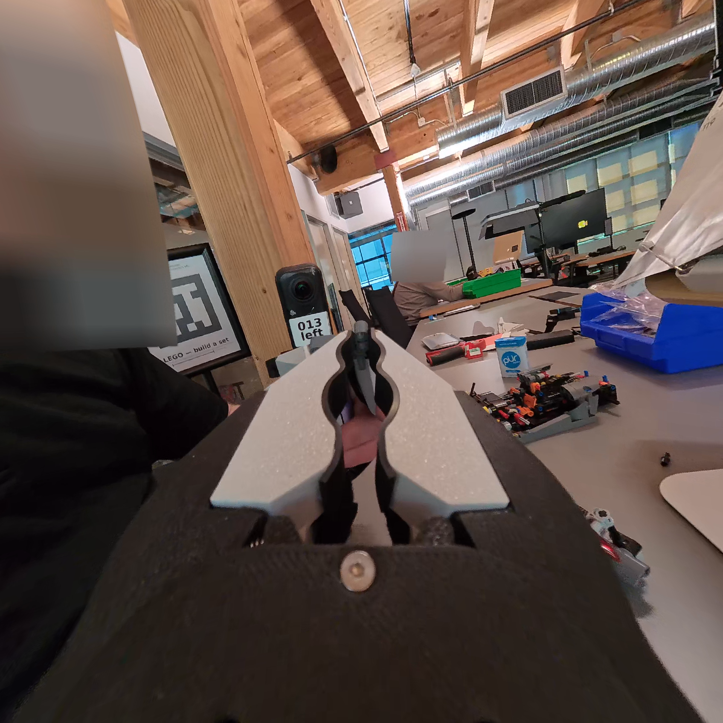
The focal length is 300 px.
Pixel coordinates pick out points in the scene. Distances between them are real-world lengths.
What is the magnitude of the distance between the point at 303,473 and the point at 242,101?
0.81 m

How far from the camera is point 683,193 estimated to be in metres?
0.26

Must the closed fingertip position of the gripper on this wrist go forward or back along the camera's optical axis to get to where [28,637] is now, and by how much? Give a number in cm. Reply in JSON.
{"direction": "forward", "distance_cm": 1.8}

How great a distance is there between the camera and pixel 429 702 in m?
0.04

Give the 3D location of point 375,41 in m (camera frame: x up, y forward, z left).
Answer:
(3.309, 3.137, -0.146)

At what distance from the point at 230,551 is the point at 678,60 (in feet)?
20.33

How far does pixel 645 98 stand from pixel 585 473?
7224 mm

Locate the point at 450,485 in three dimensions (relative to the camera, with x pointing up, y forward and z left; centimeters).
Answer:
(-2.7, 6.7, -2.0)

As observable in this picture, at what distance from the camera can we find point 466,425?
3.24 inches

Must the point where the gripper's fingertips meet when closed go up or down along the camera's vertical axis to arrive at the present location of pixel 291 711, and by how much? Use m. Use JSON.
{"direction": "down", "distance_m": 0.057}

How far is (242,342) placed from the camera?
841 millimetres

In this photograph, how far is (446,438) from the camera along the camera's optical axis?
0.08m

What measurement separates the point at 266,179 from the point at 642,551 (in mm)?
787

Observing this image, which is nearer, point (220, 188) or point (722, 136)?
point (722, 136)

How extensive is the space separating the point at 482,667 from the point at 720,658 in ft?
0.73

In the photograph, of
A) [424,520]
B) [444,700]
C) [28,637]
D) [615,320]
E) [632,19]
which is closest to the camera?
[444,700]

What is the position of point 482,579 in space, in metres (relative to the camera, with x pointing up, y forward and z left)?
(-0.035, 0.049, -0.019)

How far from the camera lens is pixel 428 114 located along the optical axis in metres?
4.52

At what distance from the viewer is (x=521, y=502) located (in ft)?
0.21

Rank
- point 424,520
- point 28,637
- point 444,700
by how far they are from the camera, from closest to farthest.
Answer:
1. point 444,700
2. point 424,520
3. point 28,637

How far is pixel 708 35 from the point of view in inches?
129.63

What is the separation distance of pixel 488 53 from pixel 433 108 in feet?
2.86

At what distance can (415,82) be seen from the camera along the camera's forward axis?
381.7 centimetres

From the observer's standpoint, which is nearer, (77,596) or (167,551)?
(167,551)

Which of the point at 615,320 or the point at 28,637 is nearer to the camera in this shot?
the point at 28,637

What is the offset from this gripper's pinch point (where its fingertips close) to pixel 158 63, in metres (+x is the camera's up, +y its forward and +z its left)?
(0.592, 0.465, 0.413)

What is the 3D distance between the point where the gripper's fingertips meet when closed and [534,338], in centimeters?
68.2
